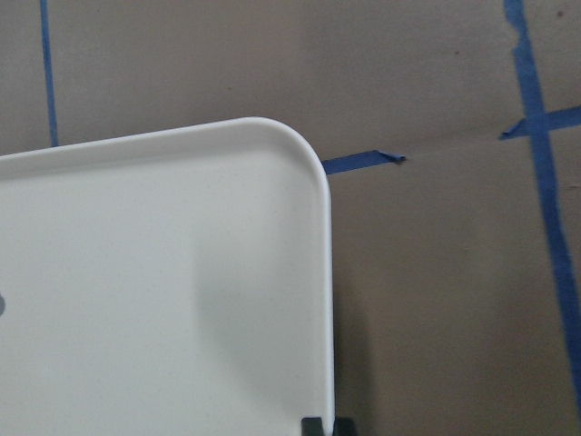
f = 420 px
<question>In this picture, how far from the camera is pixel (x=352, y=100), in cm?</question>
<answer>about 28.3 centimetres</answer>
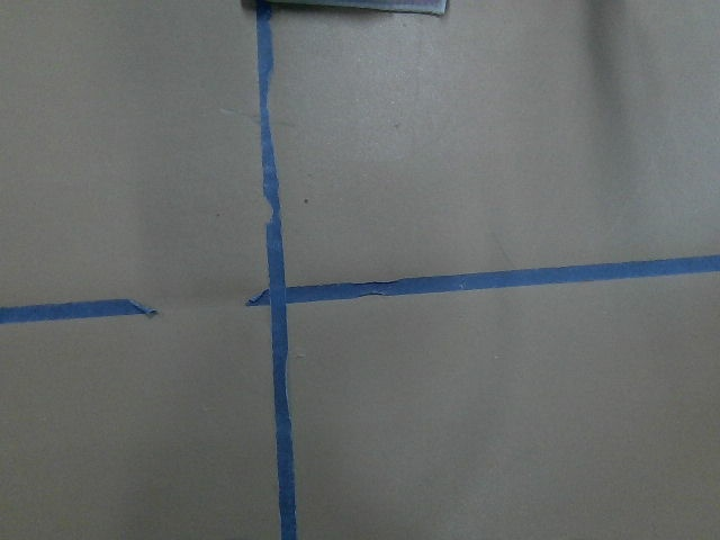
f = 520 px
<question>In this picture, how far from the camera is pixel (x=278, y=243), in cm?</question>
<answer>about 32.1 centimetres</answer>
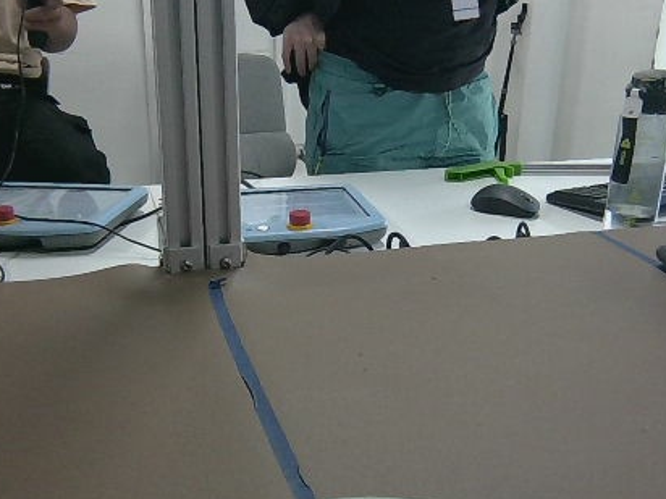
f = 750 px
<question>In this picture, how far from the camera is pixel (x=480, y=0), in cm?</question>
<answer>about 137.3 centimetres</answer>
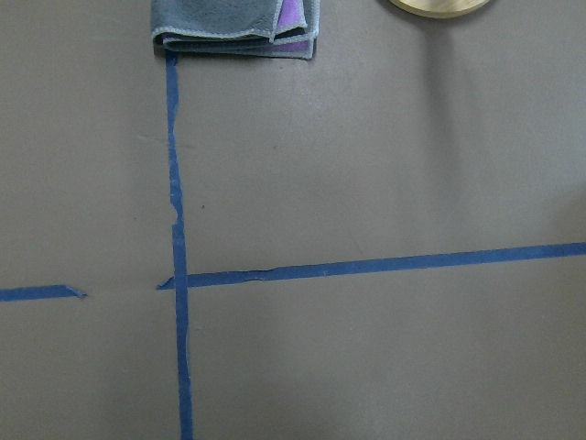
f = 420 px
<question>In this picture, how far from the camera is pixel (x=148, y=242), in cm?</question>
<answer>about 33.6 centimetres</answer>
